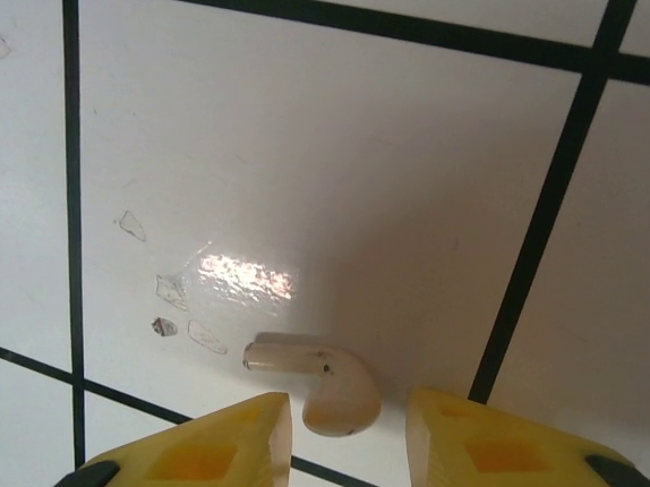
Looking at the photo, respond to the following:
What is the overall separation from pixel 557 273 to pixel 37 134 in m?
0.115

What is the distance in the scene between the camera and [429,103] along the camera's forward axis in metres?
0.078

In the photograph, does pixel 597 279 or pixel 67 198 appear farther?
pixel 67 198

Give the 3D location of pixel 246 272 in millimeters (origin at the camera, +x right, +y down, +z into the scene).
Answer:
(-17, 6, 99)

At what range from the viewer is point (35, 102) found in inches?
3.99

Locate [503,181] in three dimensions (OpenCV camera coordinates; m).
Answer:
(0.032, -0.011, 0.078)

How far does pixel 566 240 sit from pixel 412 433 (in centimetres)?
4.5

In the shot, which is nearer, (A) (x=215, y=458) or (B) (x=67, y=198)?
(A) (x=215, y=458)

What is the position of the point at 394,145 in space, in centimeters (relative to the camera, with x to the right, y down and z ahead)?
(1.3, -1.8, 8.2)

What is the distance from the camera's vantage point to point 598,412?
85 millimetres

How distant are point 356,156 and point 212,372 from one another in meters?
0.064

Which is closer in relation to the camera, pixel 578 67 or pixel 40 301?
pixel 578 67

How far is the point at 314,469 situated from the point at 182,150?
8.2 cm

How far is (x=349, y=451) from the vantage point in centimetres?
10.5

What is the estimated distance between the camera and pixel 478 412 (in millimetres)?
76

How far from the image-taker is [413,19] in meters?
0.075

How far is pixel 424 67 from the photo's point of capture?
77mm

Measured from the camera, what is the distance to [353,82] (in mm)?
81

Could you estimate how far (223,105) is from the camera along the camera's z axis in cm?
8.9

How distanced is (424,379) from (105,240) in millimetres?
80

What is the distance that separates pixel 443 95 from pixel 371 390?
0.061 metres
